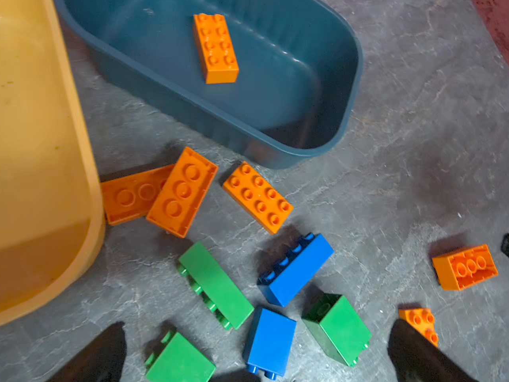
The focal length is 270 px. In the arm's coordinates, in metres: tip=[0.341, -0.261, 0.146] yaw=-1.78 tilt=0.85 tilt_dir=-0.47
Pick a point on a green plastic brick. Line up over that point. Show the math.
Green plastic brick: pixel (225, 300)
Spot straight below the gripper: (212, 312)
Error right in the picture ~ 0.008 m
Error up in the picture ~ 0.009 m
Picture right, in the arm's axes = (cos(yaw), sin(yaw)) = (cos(-1.78), sin(-1.78)) = (-0.208, -0.978)
Picture up, in the arm's axes = (-sin(yaw), cos(yaw)) = (0.978, -0.208)
Move = error right * picture right + error up * picture up = 0.008 * (-0.208, -0.978) + 0.009 * (0.978, -0.208) = (0.007, -0.010) m
Goal = tip + move = (0.341, -0.261) + (0.007, -0.010) = (0.348, -0.271) m
Length of the move = sqrt(0.007**2 + (-0.010)**2) = 0.012 m
Lined up already (within 0.02 m)? 0.012 < 0.02, so yes
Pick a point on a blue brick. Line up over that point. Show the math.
Blue brick: pixel (296, 268)
Spot straight below the gripper: (212, 312)
Error right in the picture ~ 0.065 m
Error up in the picture ~ 0.029 m
Picture right, in the arm's axes = (cos(yaw), sin(yaw)) = (cos(-1.78), sin(-1.78)) = (-0.208, -0.978)
Picture up, in the arm's axes = (-sin(yaw), cos(yaw)) = (0.978, -0.208)
Move = error right * picture right + error up * picture up = 0.065 * (-0.208, -0.978) + 0.029 * (0.978, -0.208) = (0.015, -0.070) m
Goal = tip + move = (0.341, -0.261) + (0.015, -0.070) = (0.356, -0.331) m
Length of the move = sqrt(0.015**2 + (-0.070)**2) = 0.072 m
Lined up already (within 0.02 m)? 0.072 >= 0.02, so no
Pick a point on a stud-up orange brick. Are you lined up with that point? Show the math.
Stud-up orange brick: pixel (211, 29)
Spot straight below the gripper: (212, 312)
Error right in the picture ~ -0.013 m
Error up in the picture ~ 0.246 m
Picture right, in the arm's axes = (cos(yaw), sin(yaw)) = (cos(-1.78), sin(-1.78)) = (-0.208, -0.978)
Picture up, in the arm's axes = (-sin(yaw), cos(yaw)) = (0.978, -0.208)
Move = error right * picture right + error up * picture up = -0.013 * (-0.208, -0.978) + 0.246 * (0.978, -0.208) = (0.243, -0.038) m
Goal = tip + move = (0.341, -0.261) + (0.243, -0.038) = (0.584, -0.299) m
Length of the move = sqrt(0.243**2 + (-0.038)**2) = 0.246 m
Lined up (within 0.02 m)? 0.246 >= 0.02, so no
